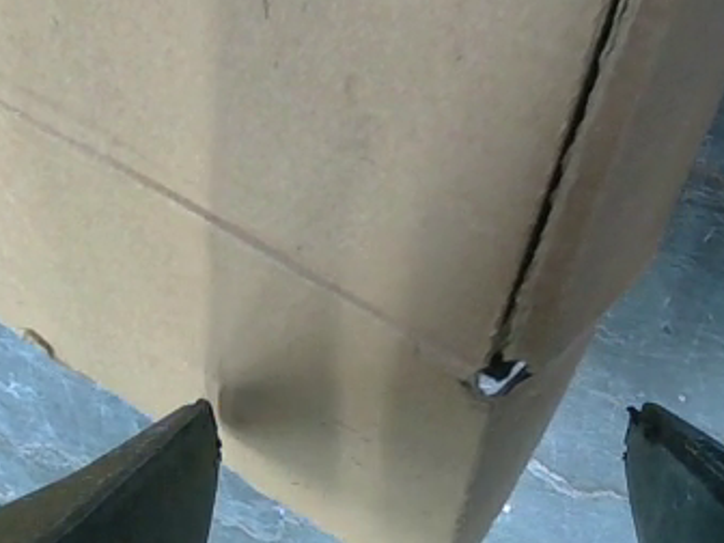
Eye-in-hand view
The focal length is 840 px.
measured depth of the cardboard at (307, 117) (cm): 10.7
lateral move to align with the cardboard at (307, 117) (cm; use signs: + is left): 1.4
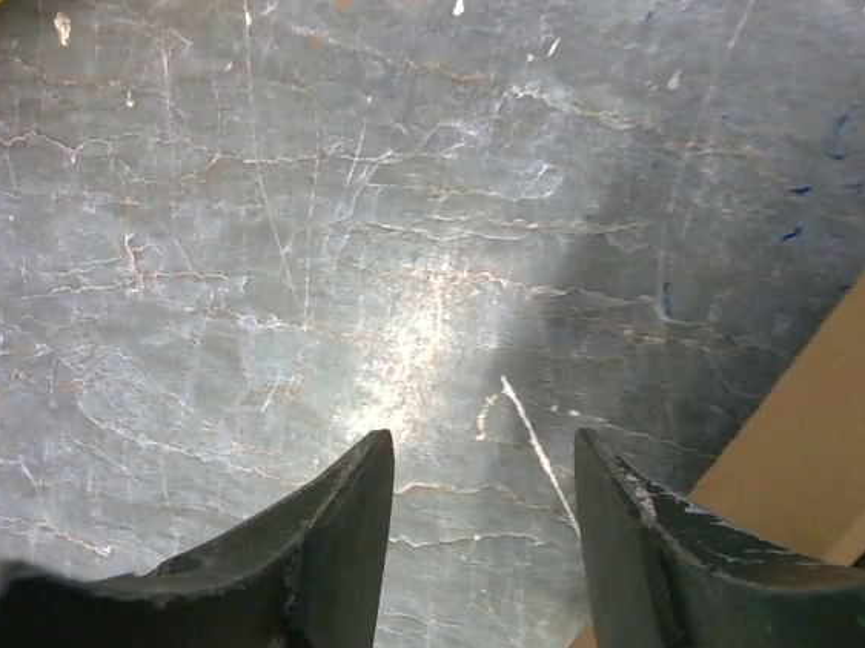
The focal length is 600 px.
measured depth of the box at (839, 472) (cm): 13.0
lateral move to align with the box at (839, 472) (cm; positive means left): -8.0
